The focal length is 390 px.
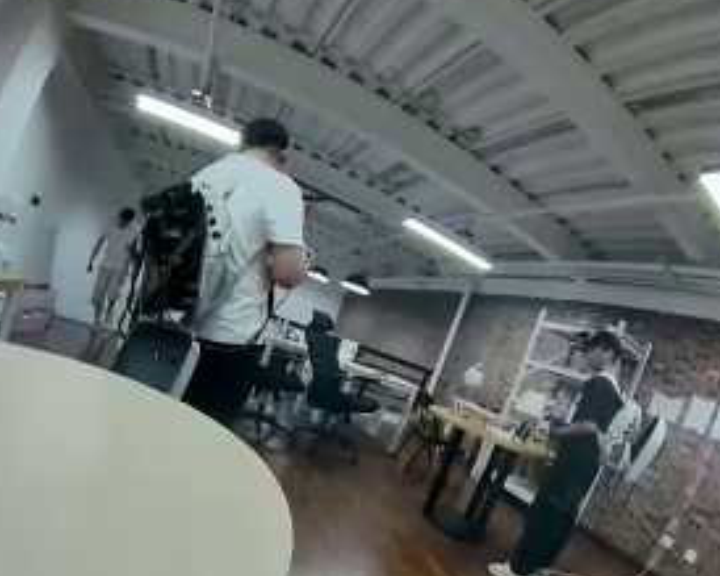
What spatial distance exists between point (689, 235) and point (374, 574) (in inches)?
121.04

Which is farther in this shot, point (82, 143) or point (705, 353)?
point (82, 143)

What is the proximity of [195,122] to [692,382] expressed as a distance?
4.587m

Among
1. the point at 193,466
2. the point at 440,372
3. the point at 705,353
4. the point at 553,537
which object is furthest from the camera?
the point at 440,372

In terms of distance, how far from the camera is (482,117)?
9.565 ft

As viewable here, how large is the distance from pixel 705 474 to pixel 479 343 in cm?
296.0

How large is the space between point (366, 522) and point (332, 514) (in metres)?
0.206

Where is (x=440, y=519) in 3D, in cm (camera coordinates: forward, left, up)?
(217.4, -51.1, -145.4)

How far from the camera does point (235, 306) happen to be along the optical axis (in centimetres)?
126.4

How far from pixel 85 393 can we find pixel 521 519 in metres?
3.296

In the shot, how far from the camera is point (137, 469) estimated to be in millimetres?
413

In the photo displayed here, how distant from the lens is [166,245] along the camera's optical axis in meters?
1.210

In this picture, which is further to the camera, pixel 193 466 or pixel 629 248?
pixel 629 248

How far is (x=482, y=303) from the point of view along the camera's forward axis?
5.002 m

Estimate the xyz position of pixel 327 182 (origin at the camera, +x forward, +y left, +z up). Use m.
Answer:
(4.703, 0.374, 1.209)

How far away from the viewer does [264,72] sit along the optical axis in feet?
9.288

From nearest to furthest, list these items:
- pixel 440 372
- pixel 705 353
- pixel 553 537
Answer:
pixel 553 537
pixel 705 353
pixel 440 372

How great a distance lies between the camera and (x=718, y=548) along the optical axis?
5.728ft

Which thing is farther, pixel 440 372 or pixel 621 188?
pixel 440 372

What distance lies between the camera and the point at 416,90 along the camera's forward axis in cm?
294.7

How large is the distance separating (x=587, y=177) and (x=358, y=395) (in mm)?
2595

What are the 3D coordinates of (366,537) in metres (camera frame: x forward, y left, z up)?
(1.734, -0.018, -1.260)

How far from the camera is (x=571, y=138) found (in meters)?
2.665
